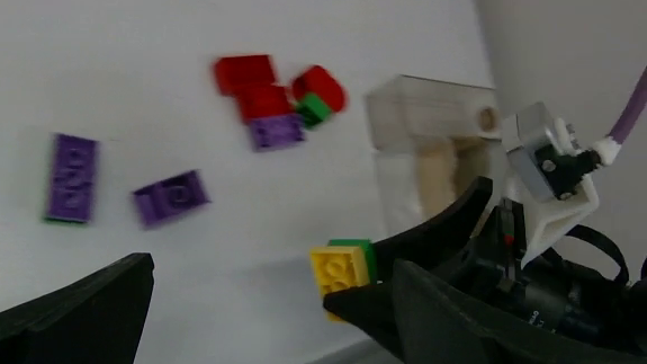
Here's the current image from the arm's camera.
1. Check: the purple lego at pixel (x=75, y=153) lies to the left of the end effector? Reply YES or NO.
YES
2. distance left right from fingers to the green cube at pixel (x=315, y=112)? Answer in a sentence.
It's 3.4 centimetres to the right.
3. whats the distance to the yellow lego at pixel (x=338, y=266) from the gripper fingers
Tell me briefly.
About 15.5 centimetres from the yellow lego at pixel (x=338, y=266).
4. Tell me the distance from the viewpoint to the purple brick at pixel (x=165, y=201). Tell me briefly.
Approximately 34.9 centimetres.
5. Does the purple brick at pixel (x=165, y=201) lie left or right of the jaws? Answer in a sentence.
I'm going with left.
6. In the approach direction, what's the distance between the fingertips and the green cube at pixel (x=315, y=112)? Tell me briefly.
Approx. 30.6 centimetres.
7. What's the remaining forward stroke to the purple lego at pixel (x=75, y=153)? Tell me briefly.
Roughly 16.0 centimetres.
